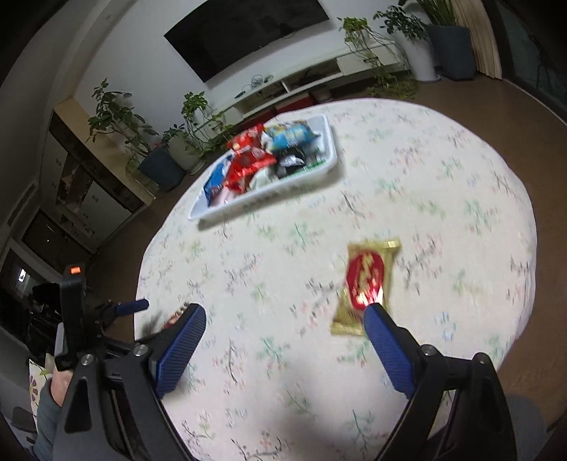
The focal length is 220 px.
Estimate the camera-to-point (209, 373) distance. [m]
0.199m
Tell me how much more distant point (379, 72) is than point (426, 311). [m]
1.049m
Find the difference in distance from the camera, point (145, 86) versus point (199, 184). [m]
0.992m
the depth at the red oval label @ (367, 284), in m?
0.161m
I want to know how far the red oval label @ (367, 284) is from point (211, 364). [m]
0.182m
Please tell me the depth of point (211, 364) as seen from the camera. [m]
0.206m
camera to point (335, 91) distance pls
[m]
1.687m
